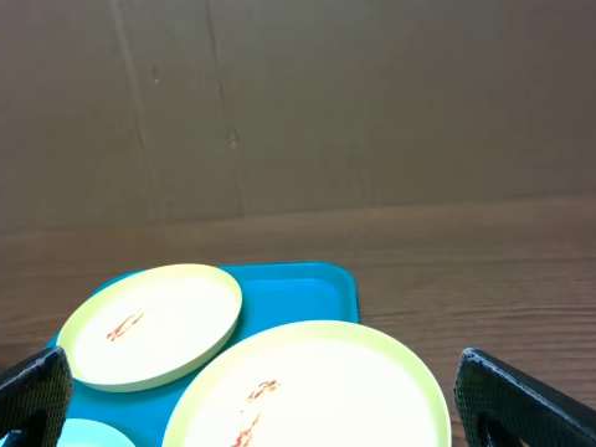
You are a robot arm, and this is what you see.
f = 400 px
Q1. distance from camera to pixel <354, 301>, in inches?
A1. Close to 15.7 inches.

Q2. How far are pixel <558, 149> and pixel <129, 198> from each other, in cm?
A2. Estimated: 64.8 centimeters.

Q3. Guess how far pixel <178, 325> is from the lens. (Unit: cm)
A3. Somewhere near 40.4 centimeters.

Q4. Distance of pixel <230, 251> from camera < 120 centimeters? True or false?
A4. True

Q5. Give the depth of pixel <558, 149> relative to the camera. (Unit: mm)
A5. Pixel <558, 149> sits about 572 millimeters away.

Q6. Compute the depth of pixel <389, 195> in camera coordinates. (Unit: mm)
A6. Somewhere near 622 millimeters.

